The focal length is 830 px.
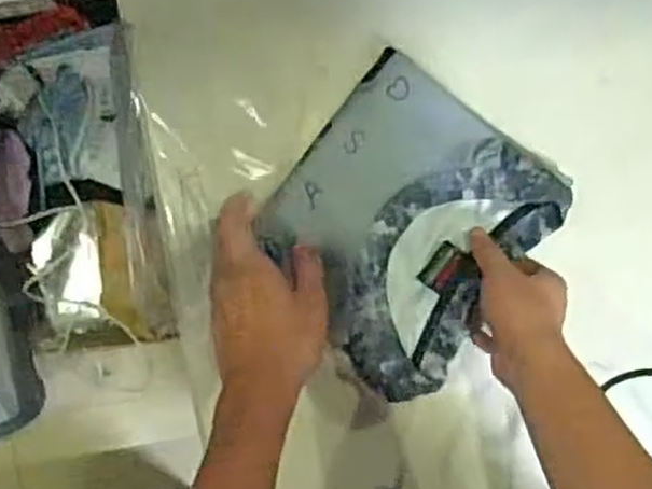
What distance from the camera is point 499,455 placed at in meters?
0.716

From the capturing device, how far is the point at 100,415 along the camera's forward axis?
147.4 centimetres

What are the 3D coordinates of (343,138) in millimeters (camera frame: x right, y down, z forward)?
(14, -85, 671)

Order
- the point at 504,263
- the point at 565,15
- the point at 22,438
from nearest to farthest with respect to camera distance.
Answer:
1. the point at 504,263
2. the point at 565,15
3. the point at 22,438

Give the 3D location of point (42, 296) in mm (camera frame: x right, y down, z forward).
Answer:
(-392, 73, 1162)

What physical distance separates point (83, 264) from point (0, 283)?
111 mm

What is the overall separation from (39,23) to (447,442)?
0.742 m

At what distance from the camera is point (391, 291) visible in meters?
0.671

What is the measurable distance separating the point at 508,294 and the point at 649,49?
33.7 centimetres

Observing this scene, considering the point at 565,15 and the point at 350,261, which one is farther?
the point at 565,15

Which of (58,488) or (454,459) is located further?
(58,488)

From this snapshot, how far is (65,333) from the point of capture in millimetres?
1158

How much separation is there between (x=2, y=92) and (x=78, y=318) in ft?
1.037

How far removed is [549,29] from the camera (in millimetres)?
818

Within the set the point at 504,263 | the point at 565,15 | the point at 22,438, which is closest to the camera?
the point at 504,263

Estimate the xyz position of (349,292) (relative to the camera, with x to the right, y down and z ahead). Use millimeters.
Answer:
(19, 39, 667)

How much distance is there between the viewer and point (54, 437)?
1.455 meters

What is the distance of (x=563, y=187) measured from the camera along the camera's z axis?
659mm

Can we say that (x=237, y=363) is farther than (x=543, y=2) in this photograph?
No

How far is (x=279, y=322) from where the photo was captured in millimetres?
567

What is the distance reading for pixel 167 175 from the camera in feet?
2.246

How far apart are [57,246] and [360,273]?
646 millimetres

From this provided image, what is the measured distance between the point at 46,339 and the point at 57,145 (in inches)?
10.85
